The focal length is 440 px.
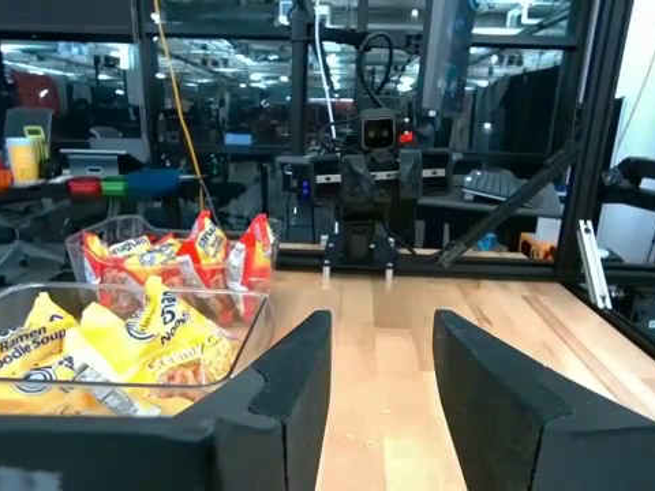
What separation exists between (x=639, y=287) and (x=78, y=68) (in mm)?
3451

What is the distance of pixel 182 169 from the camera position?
255.3 cm

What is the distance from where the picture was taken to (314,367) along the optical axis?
7.6 centimetres

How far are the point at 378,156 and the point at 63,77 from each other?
325.4 cm

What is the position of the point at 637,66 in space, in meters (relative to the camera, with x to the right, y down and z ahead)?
(1.736, -1.003, 2.406)

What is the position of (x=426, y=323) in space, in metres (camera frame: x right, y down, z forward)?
(0.131, 0.104, 0.579)

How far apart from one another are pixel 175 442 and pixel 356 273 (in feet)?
2.416

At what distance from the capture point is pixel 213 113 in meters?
3.291

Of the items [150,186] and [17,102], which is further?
[17,102]

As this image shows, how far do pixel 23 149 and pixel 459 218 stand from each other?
2092mm

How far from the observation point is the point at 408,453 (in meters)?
0.349

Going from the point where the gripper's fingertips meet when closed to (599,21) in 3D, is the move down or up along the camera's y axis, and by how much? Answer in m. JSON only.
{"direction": "up", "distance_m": 0.337}

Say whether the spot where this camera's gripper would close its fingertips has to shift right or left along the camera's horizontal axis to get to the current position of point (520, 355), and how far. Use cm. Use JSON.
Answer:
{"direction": "right", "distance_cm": 2.2}

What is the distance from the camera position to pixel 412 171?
0.571 m

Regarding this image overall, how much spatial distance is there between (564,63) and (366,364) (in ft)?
8.617

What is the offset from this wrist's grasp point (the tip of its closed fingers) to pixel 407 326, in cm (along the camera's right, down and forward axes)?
(9.1, 8.5, 46.0)

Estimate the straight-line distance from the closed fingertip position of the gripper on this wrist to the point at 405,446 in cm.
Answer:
29.0

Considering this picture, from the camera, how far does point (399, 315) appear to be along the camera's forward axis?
1.974ft

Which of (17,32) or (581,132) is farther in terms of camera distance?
(17,32)

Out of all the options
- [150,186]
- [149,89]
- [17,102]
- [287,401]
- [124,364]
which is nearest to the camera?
[287,401]

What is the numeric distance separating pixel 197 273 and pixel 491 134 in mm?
2533

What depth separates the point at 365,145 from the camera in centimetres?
59.3

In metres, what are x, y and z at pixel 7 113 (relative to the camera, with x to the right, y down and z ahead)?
(-2.098, -0.863, 2.937)

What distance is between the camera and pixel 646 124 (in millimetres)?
2433

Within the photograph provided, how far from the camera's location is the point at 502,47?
8.361 ft

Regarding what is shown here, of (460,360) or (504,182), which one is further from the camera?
(504,182)

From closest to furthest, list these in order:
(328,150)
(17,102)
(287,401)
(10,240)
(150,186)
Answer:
(287,401) → (328,150) → (150,186) → (17,102) → (10,240)
